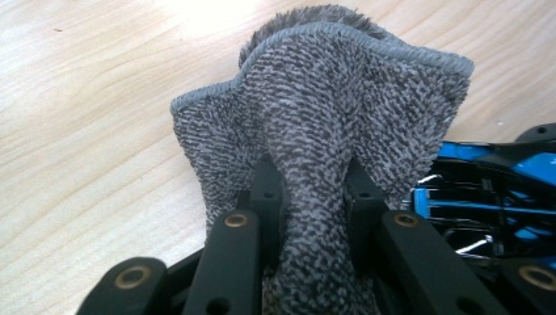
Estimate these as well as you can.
As seen in the photo, which lies farther from the camera: the spot at pixel (34, 240) or the spot at pixel (535, 99)?
1) the spot at pixel (535, 99)
2) the spot at pixel (34, 240)
-> 1) the spot at pixel (535, 99)
Could you work out the distance between the spot at pixel (34, 240) and the spot at pixel (535, 99)?
1) 0.178 m
2) 0.397 m
3) 0.266 m
-> 3) 0.266 m
I'd like the distance from the camera to the spot at pixel (519, 97).
1) 0.158 m
2) 0.074 m
3) 0.337 m
4) 0.717 m
-> 1) 0.158 m
Distance from camera: which is greater, the spot at pixel (535, 173) or the spot at pixel (104, 197)?
1) the spot at pixel (535, 173)
2) the spot at pixel (104, 197)
-> 2) the spot at pixel (104, 197)
